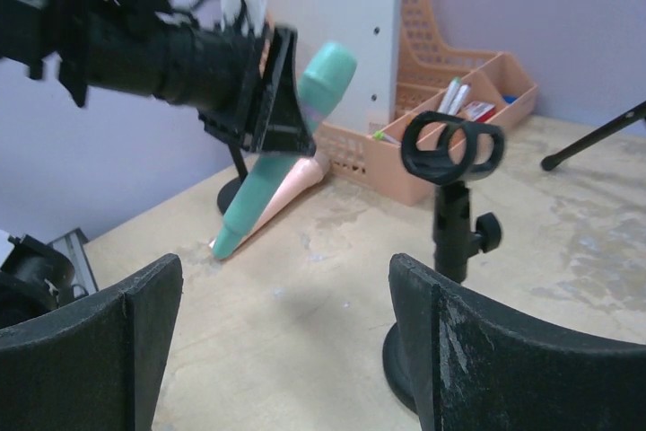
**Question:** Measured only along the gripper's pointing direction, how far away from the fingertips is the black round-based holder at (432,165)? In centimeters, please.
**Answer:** 7 cm

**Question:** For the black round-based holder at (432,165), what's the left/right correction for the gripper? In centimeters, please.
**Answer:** right: 8 cm

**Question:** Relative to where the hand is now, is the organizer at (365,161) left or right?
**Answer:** right

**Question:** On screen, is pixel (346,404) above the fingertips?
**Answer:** no

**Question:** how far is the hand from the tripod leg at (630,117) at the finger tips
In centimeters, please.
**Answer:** 41 cm

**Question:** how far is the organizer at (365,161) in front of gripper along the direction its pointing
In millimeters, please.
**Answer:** 329 mm

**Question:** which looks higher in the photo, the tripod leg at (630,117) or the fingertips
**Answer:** the tripod leg at (630,117)

